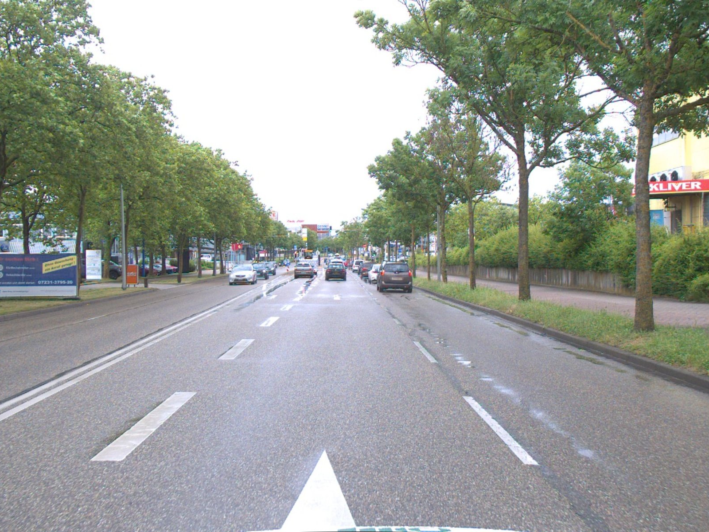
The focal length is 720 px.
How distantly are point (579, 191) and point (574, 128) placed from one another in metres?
12.4

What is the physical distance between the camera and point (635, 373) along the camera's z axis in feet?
35.0

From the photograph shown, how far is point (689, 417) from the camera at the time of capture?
740 cm

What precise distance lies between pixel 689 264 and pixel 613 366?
1441 centimetres

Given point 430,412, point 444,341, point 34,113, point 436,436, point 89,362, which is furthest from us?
point 34,113

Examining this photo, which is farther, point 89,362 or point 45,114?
point 45,114

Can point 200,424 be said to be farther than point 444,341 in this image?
No

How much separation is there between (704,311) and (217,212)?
50.7 metres

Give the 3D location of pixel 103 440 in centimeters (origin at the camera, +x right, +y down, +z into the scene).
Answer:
(-220, 146, 629)

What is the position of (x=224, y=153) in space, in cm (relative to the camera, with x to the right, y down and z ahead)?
(-1404, -1161, 7760)

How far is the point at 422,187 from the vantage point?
132ft

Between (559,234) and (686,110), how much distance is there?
2116cm

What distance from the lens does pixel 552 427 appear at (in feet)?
22.7

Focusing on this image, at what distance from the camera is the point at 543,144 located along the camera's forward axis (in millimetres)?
21551

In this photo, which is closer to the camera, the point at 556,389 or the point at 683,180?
the point at 556,389

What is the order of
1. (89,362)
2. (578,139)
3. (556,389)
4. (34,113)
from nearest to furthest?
(556,389)
(89,362)
(578,139)
(34,113)

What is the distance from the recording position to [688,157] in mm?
43981

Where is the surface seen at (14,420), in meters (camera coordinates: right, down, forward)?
(-3.34, 1.44, 7.06)

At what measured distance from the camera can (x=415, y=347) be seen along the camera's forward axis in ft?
43.1

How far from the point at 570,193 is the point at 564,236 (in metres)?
1.91

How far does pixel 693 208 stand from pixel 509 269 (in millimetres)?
11893

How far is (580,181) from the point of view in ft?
109

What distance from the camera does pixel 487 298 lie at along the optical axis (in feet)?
84.1
